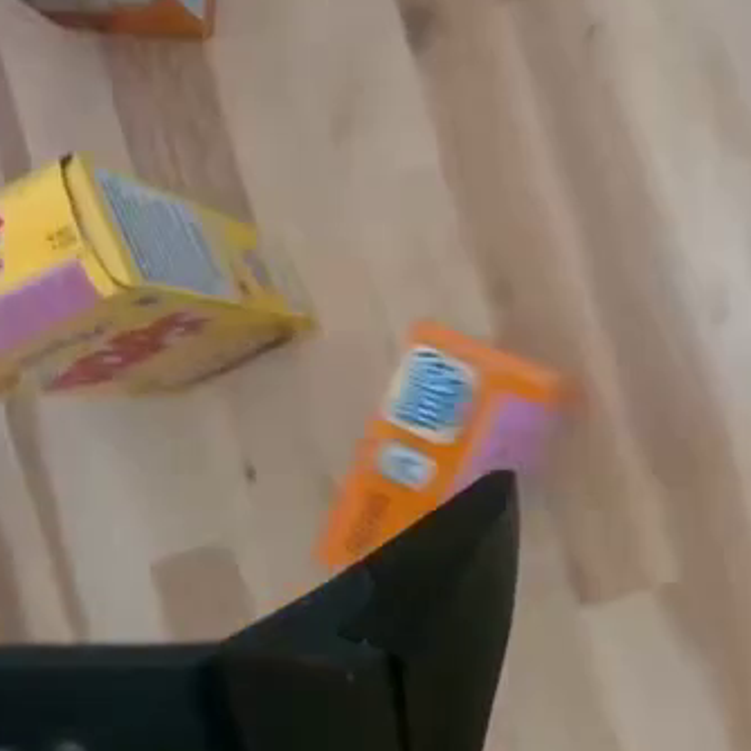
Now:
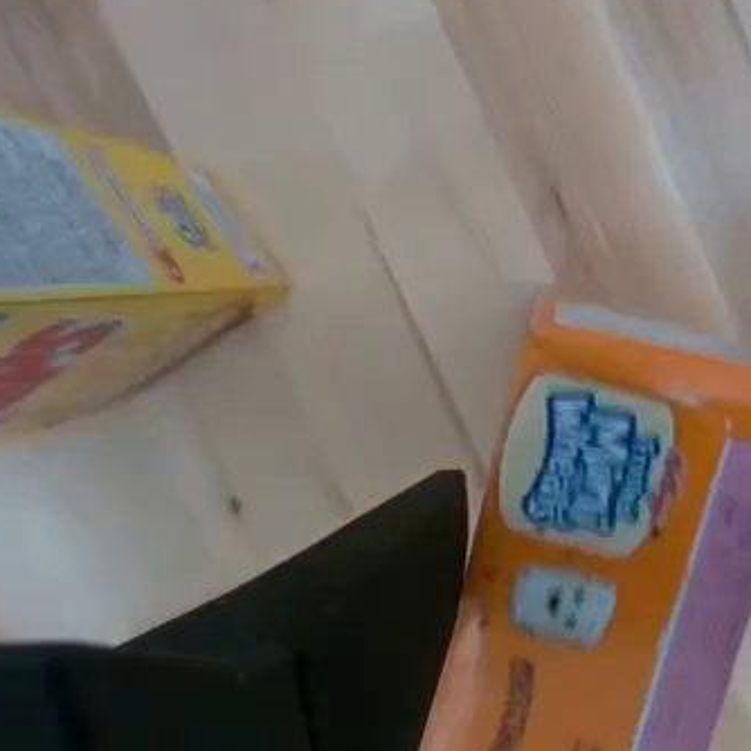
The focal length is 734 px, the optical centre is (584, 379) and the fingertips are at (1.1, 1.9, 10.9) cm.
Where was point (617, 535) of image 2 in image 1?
[441, 432]
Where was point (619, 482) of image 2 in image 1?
[446, 404]
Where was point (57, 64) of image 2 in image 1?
[197, 171]
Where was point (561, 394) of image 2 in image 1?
[423, 355]
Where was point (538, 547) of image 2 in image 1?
[398, 431]
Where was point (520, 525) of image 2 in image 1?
[391, 418]
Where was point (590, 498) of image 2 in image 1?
[429, 410]
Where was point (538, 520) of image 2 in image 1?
[400, 417]
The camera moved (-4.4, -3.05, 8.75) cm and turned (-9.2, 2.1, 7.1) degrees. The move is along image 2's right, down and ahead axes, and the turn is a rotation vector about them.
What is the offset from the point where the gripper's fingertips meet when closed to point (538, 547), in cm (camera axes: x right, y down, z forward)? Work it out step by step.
Same point in image 1: (398, 431)
Lens distortion: small
With the camera's turn undone = (398, 431) rotated by (9.2, -2.1, -7.1) degrees = (370, 338)
Shift in y = 338 - 547 = -209 px
Pixels from centre = 338 - 379 = -41 px
Depth = (focal length * move down - pixels from centre * move ahead) / shift = (734 * (-3.05) - (-41) * 8.75) / (-209) = (-2238.7 - (-358.75)) / (-209) = -1879.95 / (-209) = 9.0 cm
Right of the camera = (x - centre x) * depth / focal length = (538 - 584) * 9.0 / 734 = -0.6 cm
Down from the camera = (y - centre y) * depth / focal length = (547 - 379) * 9.0 / 734 = 2.1 cm
From the fingertips = (right, down, depth) - fingertips = (-0.6, 2.1, 9.0) - (1.1, 1.9, 10.9) = (-1.7, 0.2, -1.9) cm
Between the fingers? yes
